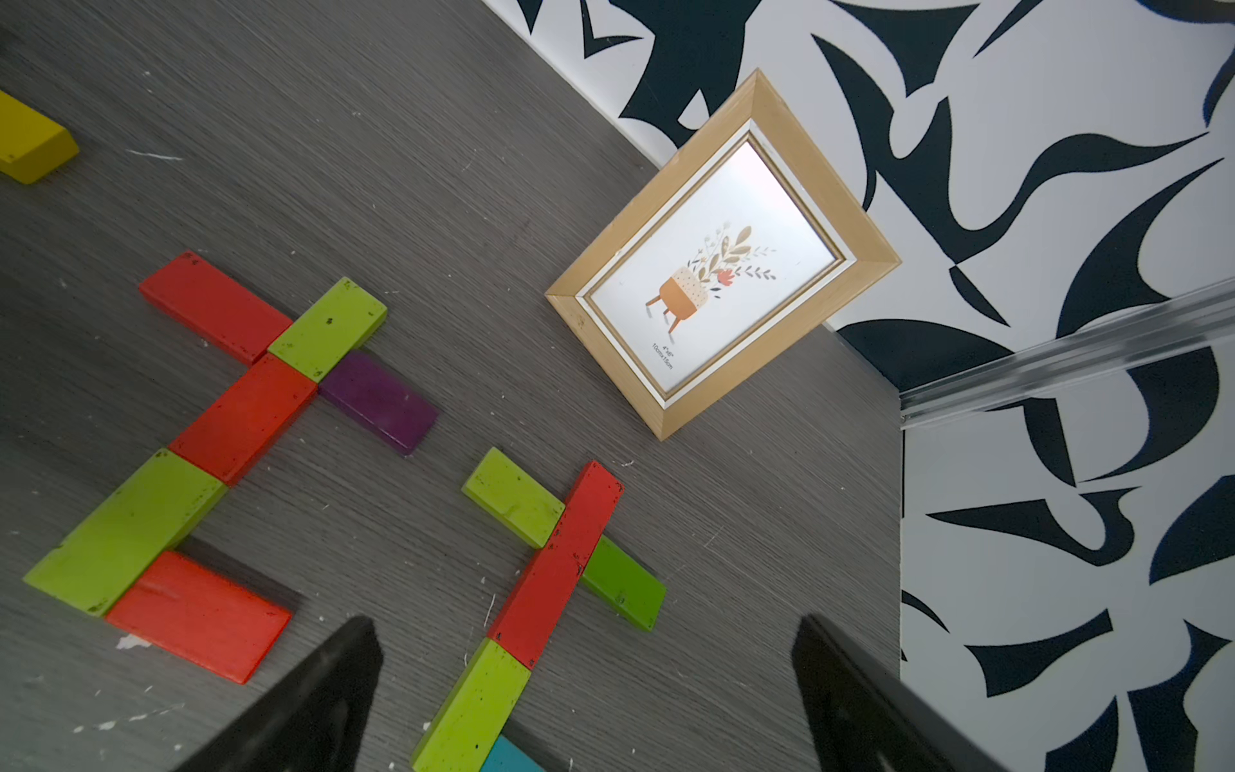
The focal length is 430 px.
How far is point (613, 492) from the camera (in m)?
0.298
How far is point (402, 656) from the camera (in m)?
0.224
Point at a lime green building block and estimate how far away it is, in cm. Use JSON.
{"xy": [452, 749], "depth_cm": 21.0}
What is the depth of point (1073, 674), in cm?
34.6
